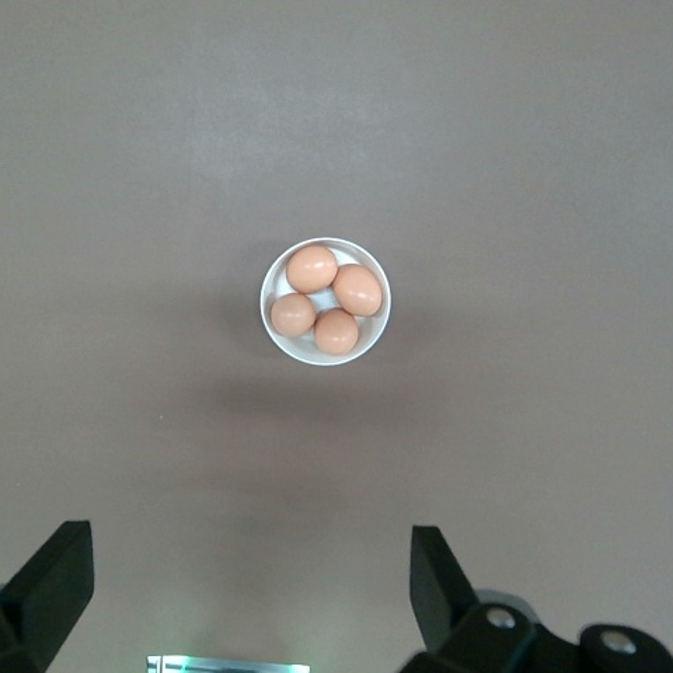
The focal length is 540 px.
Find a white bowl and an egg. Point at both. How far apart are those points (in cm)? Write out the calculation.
White bowl: at (303, 349), depth ≈ 51.4 cm
Egg: at (311, 267), depth ≈ 49.0 cm
Gap across the image ≈ 7.5 cm
Depth gap = 51.4 - 49.0 = 2.4 cm
Total distance = sqrt(gap across the image^2 + depth gap^2) = sqrt(7.5^2 + 2.4^2) = 7.9 cm
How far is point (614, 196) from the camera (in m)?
0.517
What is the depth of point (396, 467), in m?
0.591
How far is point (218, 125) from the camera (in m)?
0.504
